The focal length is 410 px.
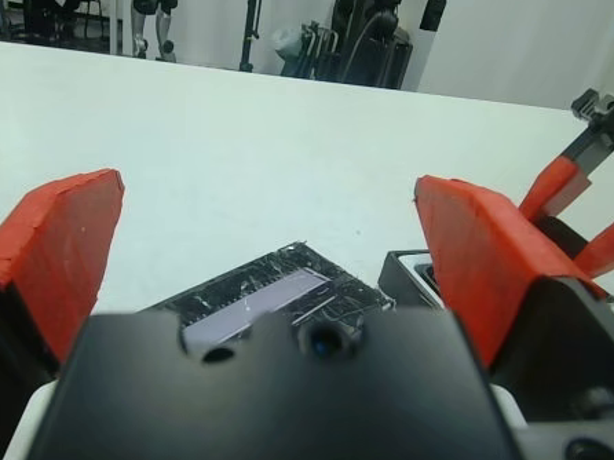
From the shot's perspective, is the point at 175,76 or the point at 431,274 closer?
the point at 431,274

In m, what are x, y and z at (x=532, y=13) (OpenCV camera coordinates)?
(1.340, -1.295, 2.552)

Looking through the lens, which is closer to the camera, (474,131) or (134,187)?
(134,187)

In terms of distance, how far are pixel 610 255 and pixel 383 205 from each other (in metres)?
0.14

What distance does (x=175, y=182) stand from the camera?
0.923 ft

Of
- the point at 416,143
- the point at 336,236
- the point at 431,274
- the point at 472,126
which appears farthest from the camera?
the point at 472,126

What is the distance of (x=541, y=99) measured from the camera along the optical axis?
2830 mm

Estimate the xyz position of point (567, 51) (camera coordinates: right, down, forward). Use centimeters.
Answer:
(162.3, -111.4, 268.8)

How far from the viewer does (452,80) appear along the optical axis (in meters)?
2.71

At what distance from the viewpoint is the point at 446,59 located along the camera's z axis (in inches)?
103.88

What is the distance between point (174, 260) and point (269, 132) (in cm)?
23.9

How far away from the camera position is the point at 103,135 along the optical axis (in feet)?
1.08

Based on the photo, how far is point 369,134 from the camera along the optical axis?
483mm

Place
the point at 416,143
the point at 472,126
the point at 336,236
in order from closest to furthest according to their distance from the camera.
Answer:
1. the point at 336,236
2. the point at 416,143
3. the point at 472,126

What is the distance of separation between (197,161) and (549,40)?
3.02 meters

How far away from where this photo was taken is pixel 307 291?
0.554 ft

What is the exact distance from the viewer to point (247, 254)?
224mm

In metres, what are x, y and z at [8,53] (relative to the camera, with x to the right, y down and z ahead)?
(-0.382, -0.227, 0.496)

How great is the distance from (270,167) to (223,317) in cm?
20.4

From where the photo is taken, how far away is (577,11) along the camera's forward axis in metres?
2.57

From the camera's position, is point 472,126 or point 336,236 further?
point 472,126

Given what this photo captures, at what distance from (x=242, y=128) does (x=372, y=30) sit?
5.004 feet

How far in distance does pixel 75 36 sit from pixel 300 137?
2.83 metres
